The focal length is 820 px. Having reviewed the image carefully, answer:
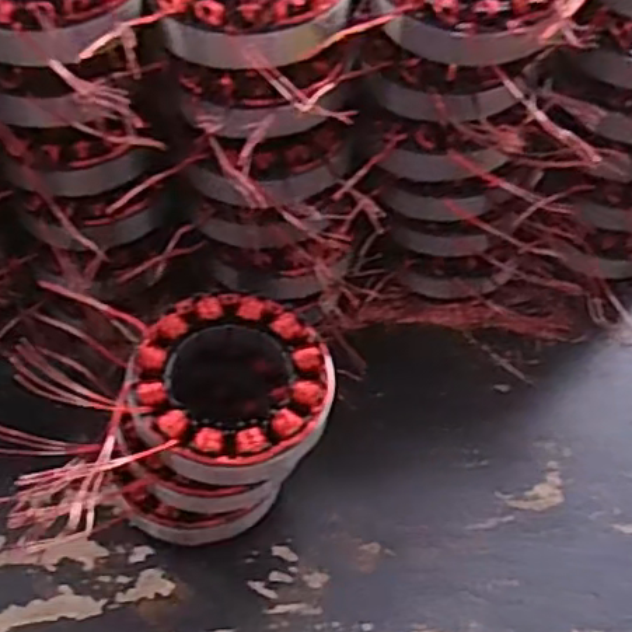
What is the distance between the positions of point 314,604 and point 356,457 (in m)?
0.081

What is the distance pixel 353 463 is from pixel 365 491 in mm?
16

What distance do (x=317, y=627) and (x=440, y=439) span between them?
0.404 feet

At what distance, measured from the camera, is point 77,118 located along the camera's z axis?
1.176ft

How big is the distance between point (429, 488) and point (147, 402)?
0.164 m

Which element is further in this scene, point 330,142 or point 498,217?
point 498,217

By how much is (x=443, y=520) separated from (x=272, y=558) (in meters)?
0.089

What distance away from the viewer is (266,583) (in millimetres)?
388

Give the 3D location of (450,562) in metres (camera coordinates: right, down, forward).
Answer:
(0.065, 0.122, 0.403)

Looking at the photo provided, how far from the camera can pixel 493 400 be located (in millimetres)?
461

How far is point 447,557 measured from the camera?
406 millimetres

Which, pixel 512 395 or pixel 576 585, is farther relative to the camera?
pixel 512 395

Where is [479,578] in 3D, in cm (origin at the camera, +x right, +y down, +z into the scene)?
(7.9, 12.8, 40.0)

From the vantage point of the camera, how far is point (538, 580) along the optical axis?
1.310 feet

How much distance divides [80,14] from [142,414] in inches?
6.64

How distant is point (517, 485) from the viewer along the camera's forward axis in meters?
0.431

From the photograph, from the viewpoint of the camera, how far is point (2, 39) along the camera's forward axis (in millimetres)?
344

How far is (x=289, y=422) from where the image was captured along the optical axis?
1.123ft

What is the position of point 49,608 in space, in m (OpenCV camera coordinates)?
(-0.128, 0.141, 0.372)

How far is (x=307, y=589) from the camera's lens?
0.389 meters
